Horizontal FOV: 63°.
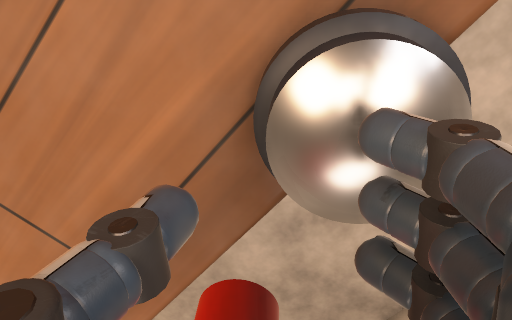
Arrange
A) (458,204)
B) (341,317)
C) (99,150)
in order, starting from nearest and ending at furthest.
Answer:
(458,204) < (99,150) < (341,317)

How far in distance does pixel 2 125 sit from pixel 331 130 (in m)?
0.177

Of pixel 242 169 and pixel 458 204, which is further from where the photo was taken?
pixel 242 169

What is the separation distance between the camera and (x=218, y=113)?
0.211 meters

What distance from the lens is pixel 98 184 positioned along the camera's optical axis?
23.7 cm

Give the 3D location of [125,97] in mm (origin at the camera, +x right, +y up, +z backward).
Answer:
(-66, 32, -211)

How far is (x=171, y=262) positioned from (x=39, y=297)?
0.573 ft

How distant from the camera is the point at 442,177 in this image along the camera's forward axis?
0.095 metres

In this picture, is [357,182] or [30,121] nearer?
[357,182]

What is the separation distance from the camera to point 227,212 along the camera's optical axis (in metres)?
0.239

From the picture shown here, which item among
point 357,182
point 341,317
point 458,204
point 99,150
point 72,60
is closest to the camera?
point 458,204

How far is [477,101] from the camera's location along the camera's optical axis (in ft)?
3.477

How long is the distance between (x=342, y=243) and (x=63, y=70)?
119.1 cm

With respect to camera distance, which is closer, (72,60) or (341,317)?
(72,60)

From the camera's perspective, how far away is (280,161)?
0.180 metres

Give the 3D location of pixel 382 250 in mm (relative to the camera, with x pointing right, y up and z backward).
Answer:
(41, -29, -133)

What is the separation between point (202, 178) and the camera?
9.05 inches

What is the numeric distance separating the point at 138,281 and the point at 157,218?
18mm

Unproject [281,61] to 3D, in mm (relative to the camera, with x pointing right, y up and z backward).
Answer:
(11, 43, -182)

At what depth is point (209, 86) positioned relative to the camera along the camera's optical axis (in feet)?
0.673

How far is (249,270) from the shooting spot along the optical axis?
1.375 meters

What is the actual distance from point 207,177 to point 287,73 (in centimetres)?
8.0

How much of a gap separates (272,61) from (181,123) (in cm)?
6.0
